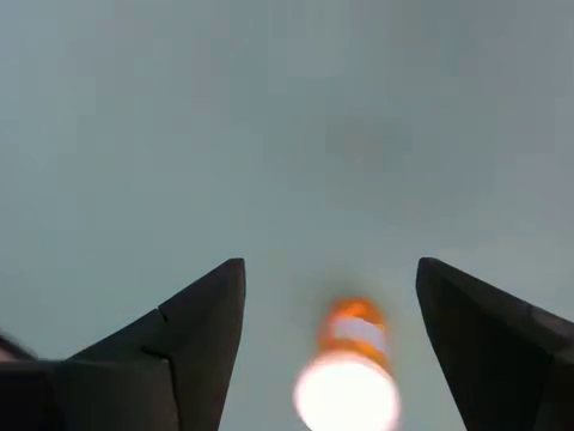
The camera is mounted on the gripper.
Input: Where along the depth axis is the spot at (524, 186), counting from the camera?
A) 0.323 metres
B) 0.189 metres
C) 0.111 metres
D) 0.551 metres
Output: B
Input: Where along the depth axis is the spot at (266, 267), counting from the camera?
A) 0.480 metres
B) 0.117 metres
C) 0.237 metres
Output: C
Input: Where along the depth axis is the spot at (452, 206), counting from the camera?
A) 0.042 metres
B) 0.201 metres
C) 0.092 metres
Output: B
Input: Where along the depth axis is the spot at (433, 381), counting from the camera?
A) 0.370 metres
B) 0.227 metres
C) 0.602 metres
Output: B
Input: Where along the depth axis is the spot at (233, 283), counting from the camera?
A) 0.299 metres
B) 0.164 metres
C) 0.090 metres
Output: C
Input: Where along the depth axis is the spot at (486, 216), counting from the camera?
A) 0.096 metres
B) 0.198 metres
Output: B
